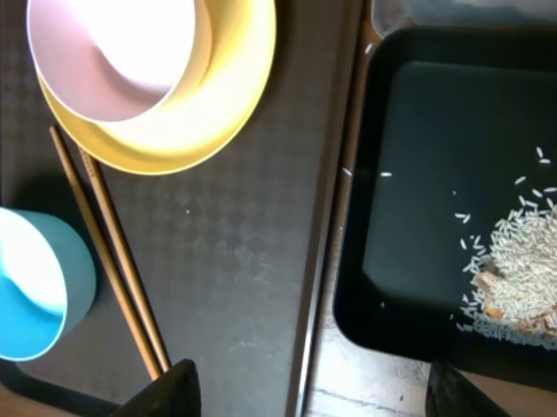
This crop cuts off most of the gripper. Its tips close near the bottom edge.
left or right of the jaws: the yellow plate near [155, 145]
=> Left.
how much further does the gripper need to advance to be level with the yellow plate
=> ~24.5 cm.
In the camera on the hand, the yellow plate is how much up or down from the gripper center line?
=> 0.2 cm up.
